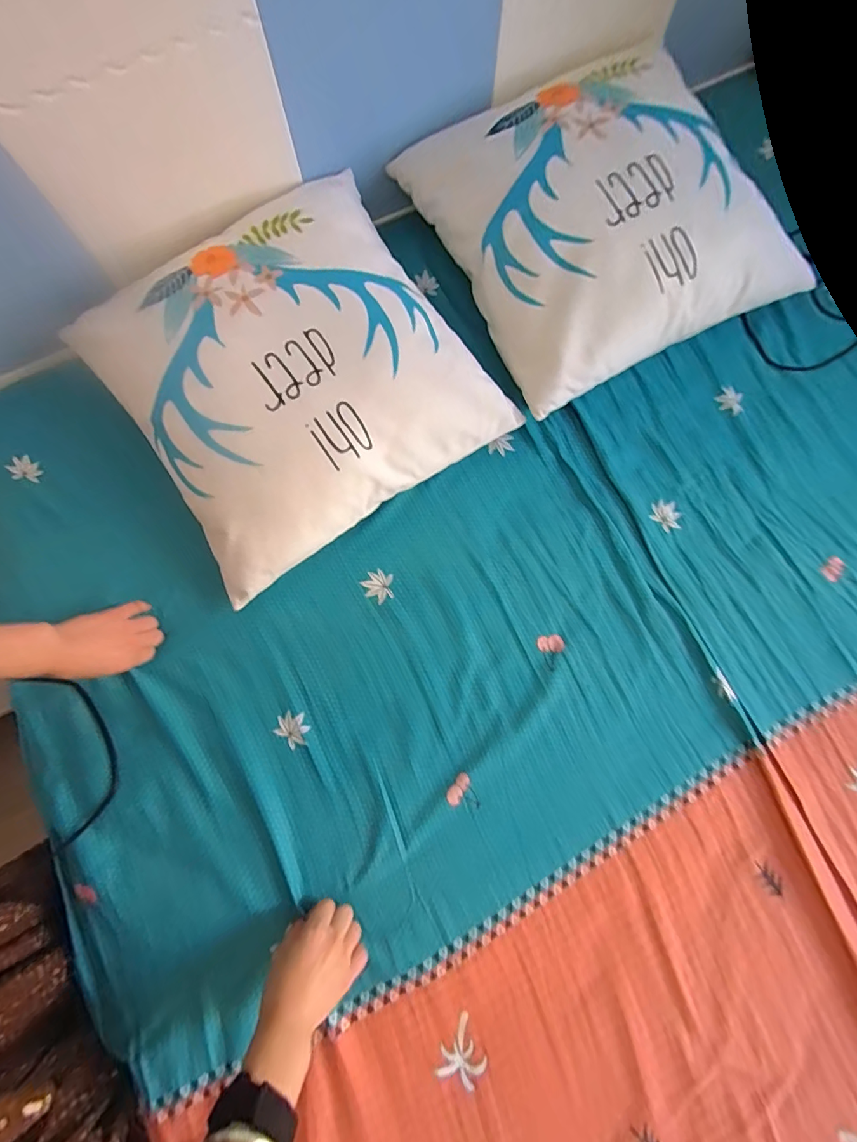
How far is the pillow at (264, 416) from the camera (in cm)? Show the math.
Edge pixels: (160, 463), (422, 293)
Physical size ≈ 37.7 cm
Size in the image = √((422 − 160)² + (463 − 293)²) = 312 px
Focal length ≈ 460 px
Distance = focal length × physical size ÷ size in the image = 460 × 37.7 ÷ 312 = 55.6 cm
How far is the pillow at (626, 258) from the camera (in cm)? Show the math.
Edge pixels: (479, 311), (752, 180)
Physical size ≈ 38.3 cm
Size in the image = √((752 − 479)² + (311 − 180)²) = 303 px
Distance = focal length × physical size ÷ size in the image = 460 × 38.3 ÷ 303 = 58.1 cm
